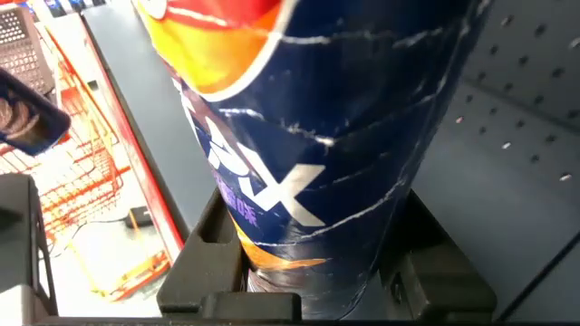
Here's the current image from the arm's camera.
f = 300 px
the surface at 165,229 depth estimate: 28.7 centimetres.
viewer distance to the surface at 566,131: 24.9 centimetres.
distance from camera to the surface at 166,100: 44.2 centimetres.
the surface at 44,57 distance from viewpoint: 63.0 centimetres.
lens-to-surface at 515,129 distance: 28.1 centimetres.
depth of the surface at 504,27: 25.2 centimetres.
